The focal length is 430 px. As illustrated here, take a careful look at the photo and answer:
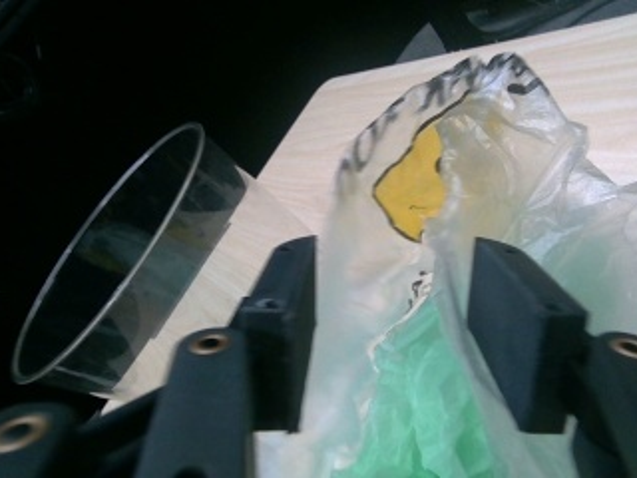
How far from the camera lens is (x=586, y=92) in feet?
0.898

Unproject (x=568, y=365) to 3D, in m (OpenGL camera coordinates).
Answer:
(0.041, -0.021, -0.067)

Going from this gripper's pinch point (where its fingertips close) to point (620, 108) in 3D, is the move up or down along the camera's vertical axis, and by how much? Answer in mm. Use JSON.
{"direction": "up", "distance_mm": 88}

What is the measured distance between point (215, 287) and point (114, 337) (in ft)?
0.156

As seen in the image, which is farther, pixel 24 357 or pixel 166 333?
pixel 24 357

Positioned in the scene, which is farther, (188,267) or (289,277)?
(188,267)

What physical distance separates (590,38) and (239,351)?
13.83 inches

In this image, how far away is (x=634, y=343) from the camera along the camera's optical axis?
0.063 meters

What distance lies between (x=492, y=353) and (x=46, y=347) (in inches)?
10.57

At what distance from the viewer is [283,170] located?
53.1cm

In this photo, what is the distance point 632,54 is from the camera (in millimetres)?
264

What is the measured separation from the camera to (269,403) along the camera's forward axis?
0.079 m

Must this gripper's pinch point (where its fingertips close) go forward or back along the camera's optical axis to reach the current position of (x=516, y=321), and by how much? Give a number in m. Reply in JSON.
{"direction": "back", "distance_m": 0.035}

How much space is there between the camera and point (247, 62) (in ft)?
3.822

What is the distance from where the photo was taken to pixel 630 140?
0.765 ft

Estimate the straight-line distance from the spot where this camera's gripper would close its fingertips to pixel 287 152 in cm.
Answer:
45.9

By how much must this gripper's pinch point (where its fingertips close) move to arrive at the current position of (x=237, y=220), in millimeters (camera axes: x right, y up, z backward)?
(-59, 18, -115)

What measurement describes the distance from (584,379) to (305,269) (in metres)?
0.055

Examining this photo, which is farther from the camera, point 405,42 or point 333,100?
point 405,42

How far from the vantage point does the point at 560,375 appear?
0.069m

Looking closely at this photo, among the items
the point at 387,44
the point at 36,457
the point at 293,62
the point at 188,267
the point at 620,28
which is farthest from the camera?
the point at 387,44

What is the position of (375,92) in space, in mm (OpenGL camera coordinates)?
(64, 163, -477)

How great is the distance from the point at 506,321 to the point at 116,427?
0.069m

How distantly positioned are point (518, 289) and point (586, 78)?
0.909ft

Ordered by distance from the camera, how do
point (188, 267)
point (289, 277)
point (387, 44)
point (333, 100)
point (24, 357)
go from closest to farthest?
point (289, 277) → point (188, 267) → point (24, 357) → point (333, 100) → point (387, 44)

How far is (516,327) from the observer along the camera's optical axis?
0.249ft

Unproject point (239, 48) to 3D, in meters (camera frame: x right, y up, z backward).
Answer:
(-0.203, 0.497, -1.146)
